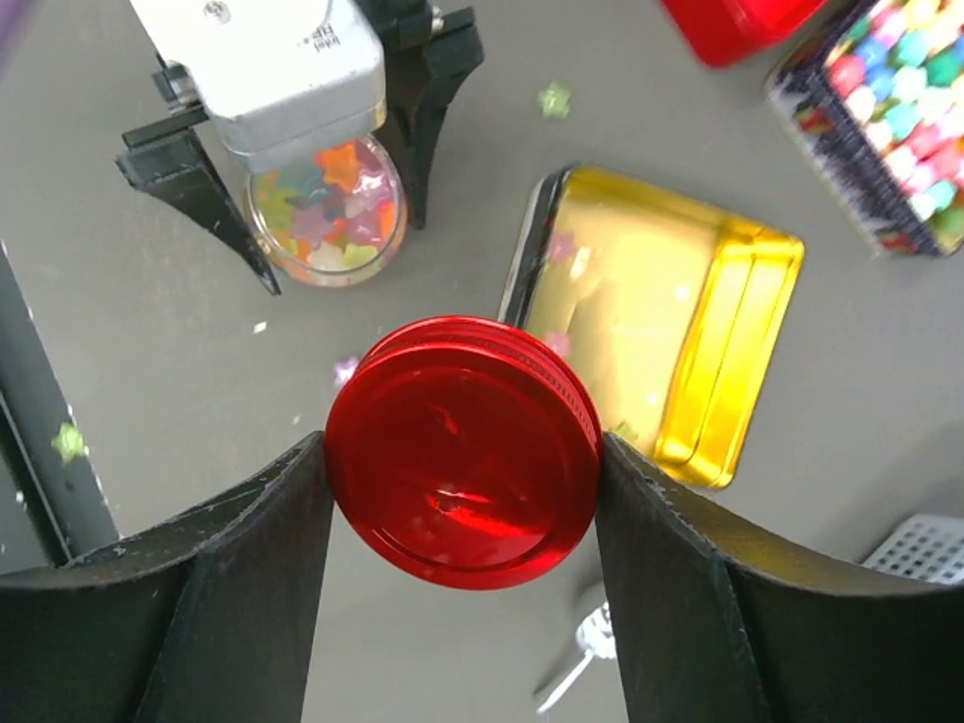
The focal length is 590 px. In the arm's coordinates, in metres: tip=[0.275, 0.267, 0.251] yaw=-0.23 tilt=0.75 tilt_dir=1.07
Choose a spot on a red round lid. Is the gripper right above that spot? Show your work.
Red round lid: at (464, 449)
Where the gripper would land: (467, 446)
Gap right in the picture: about -0.005 m
Gap up in the picture: about 0.005 m
Picture right, in the arm's axes = (cos(yaw), sin(yaw)) = (cos(-0.23), sin(-0.23)) = (0.974, -0.228)
Picture up, in the arm's axes = (-sin(yaw), cos(yaw)) = (0.228, 0.974)
Move = gap right * picture right + gap up * picture up = -0.005 * (0.974, -0.228) + 0.005 * (0.228, 0.974) = (-0.004, 0.006) m
Target = tip + move = (0.275, 0.267) + (-0.004, 0.006) = (0.271, 0.273) m
Length of the move = sqrt((-0.004)^2 + 0.006^2) = 0.007 m
Lined up (within 0.02 m)? 0.007 < 0.02, so yes
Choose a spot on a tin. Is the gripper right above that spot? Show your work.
Tin: at (663, 317)
Where the gripper would land: (467, 446)
Gap right in the picture: about 0.194 m
Gap up in the picture: about 0.015 m
Picture right, in the arm's axes = (cos(yaw), sin(yaw)) = (cos(-0.23), sin(-0.23)) = (0.974, -0.228)
Picture up, in the arm's axes = (-sin(yaw), cos(yaw)) = (0.228, 0.974)
Move = gap right * picture right + gap up * picture up = 0.194 * (0.974, -0.228) + 0.015 * (0.228, 0.974) = (0.192, -0.030) m
Target = tip + move = (0.275, 0.267) + (0.192, -0.030) = (0.467, 0.237) m
Length of the move = sqrt(0.192^2 + (-0.030)^2) = 0.194 m
Lined up (within 0.02 m)? 0.194 >= 0.02, so no
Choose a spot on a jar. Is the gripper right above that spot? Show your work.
Jar: at (324, 204)
Where the gripper would land: (467, 446)
Gap right in the picture: about -0.033 m
Gap up in the picture: about 0.073 m
Picture right, in the arm's axes = (cos(yaw), sin(yaw)) = (cos(-0.23), sin(-0.23)) = (0.974, -0.228)
Picture up, in the arm's axes = (-sin(yaw), cos(yaw)) = (0.228, 0.974)
Move = gap right * picture right + gap up * picture up = -0.033 * (0.974, -0.228) + 0.073 * (0.228, 0.974) = (-0.015, 0.079) m
Target = tip + move = (0.275, 0.267) + (-0.015, 0.079) = (0.260, 0.346) m
Length of the move = sqrt((-0.015)^2 + 0.079^2) = 0.080 m
Lined up (within 0.02 m)? 0.080 >= 0.02, so no
